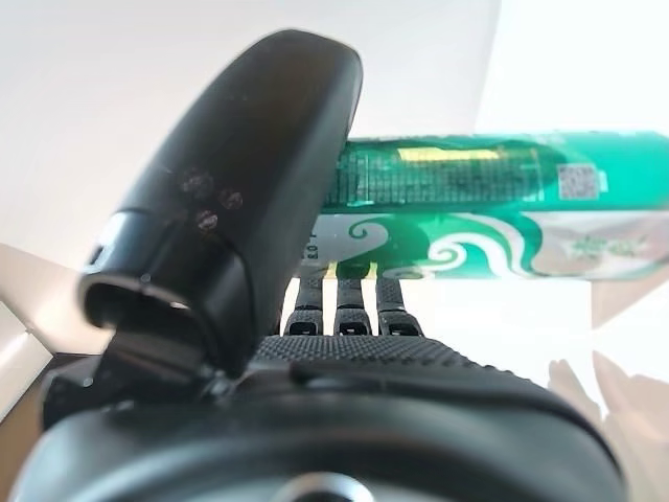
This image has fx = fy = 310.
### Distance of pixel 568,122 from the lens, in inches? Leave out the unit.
7.2

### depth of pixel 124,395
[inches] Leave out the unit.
2.0

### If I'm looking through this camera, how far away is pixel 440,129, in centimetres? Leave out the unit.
31.1

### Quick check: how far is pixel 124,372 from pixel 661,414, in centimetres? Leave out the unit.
18.8

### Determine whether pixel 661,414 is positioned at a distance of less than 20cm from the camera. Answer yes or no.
yes

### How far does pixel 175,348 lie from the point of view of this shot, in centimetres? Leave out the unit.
5.2

